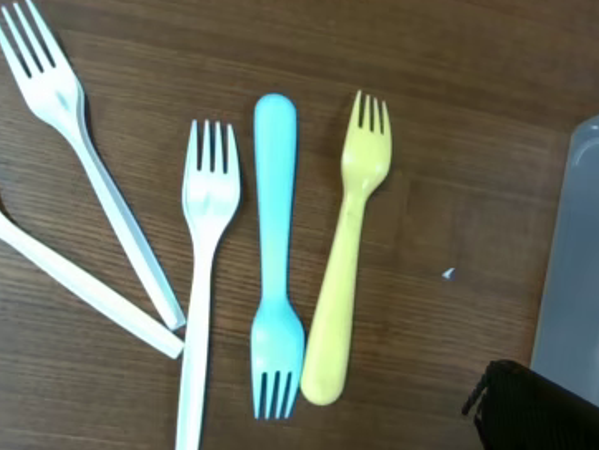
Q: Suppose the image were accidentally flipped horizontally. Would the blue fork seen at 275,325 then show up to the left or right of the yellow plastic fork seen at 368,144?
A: right
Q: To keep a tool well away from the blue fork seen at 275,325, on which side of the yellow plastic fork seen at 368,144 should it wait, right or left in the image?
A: right
